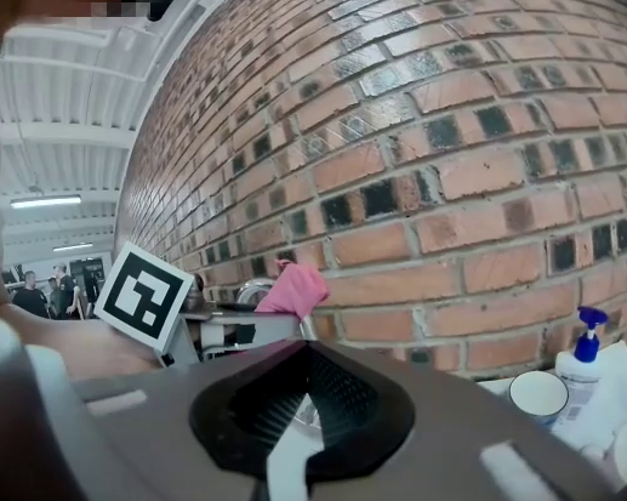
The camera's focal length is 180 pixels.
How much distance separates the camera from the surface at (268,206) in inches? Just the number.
14

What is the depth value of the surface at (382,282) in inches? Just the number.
10

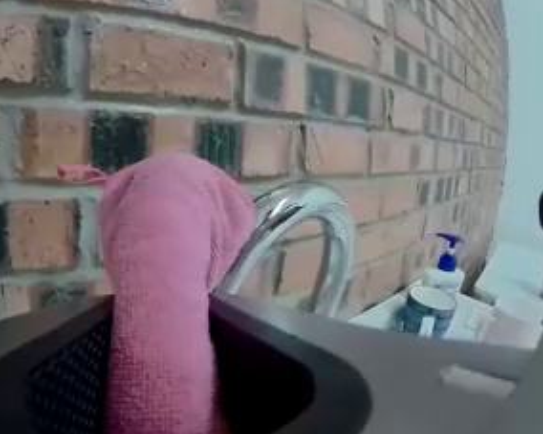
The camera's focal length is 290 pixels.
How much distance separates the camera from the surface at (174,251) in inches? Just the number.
3

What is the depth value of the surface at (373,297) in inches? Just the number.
19

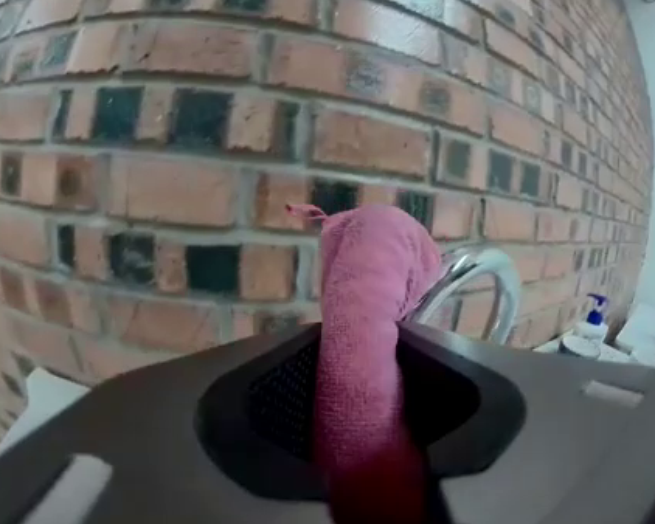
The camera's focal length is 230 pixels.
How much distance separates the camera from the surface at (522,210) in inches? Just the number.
10

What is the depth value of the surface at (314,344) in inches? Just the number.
3

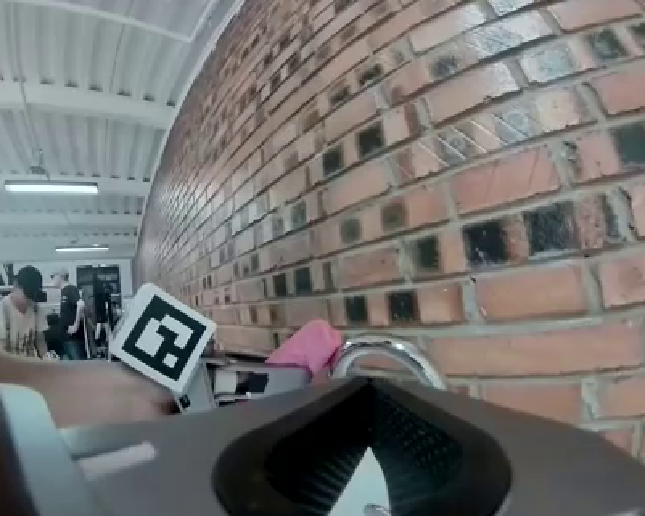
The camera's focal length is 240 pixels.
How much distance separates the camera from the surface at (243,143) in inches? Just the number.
25

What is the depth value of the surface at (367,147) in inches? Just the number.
13

